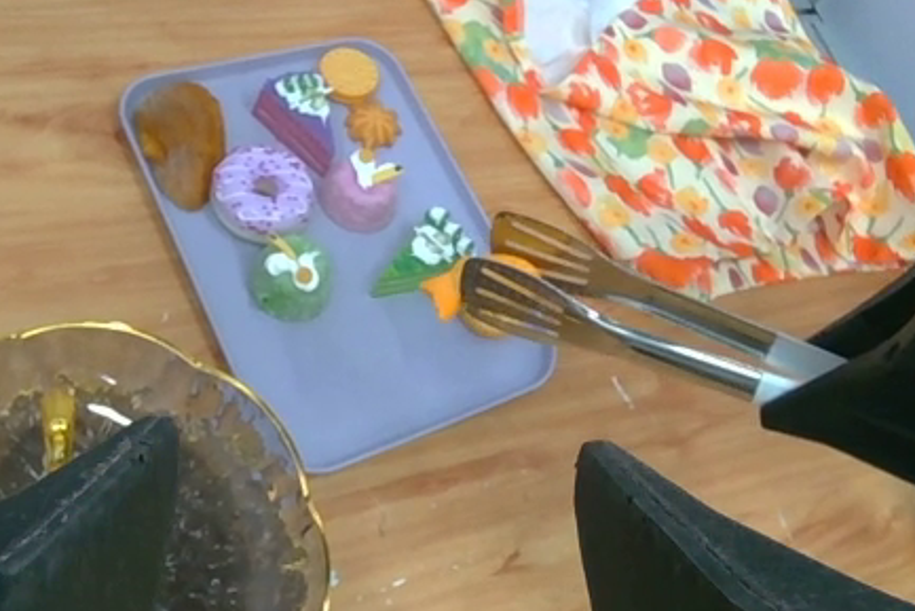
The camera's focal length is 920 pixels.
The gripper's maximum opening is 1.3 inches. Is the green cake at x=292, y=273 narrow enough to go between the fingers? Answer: Nope
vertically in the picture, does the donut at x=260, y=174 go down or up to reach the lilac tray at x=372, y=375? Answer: Down
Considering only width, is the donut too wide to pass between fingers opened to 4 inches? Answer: Nope
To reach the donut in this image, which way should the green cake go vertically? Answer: Up
